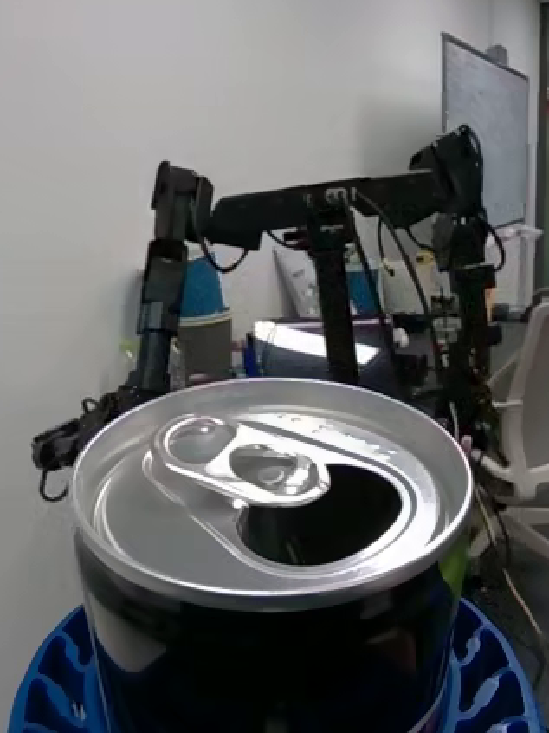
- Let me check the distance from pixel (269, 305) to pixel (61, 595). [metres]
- 1.20 metres
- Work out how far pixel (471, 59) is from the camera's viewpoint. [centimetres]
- 323 centimetres
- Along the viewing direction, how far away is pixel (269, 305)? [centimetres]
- 240 centimetres
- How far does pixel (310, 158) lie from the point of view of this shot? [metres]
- 2.56 metres
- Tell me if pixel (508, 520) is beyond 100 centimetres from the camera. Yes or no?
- yes
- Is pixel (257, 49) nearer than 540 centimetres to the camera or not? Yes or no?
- yes
